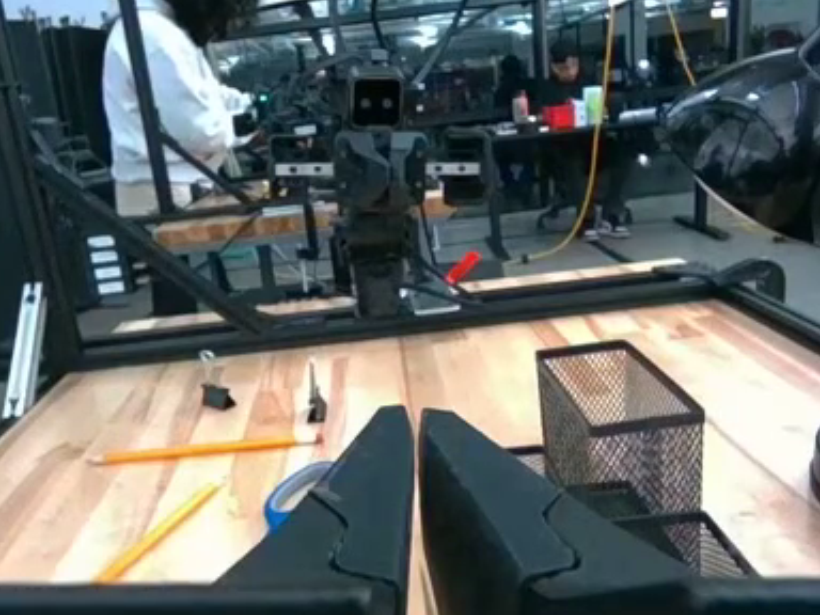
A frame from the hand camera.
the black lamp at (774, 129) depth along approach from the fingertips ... 320mm
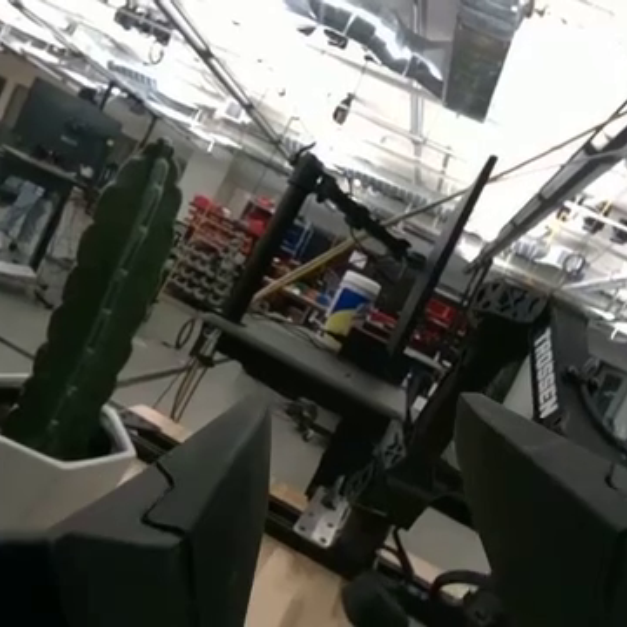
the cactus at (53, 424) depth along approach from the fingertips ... 259mm
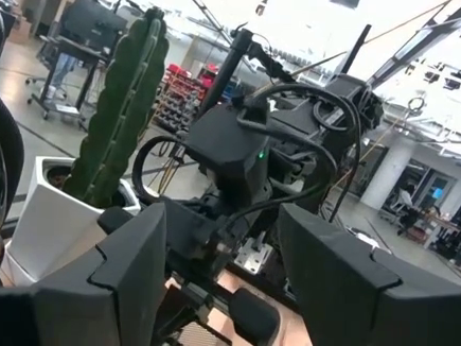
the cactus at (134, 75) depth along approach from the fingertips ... 293mm
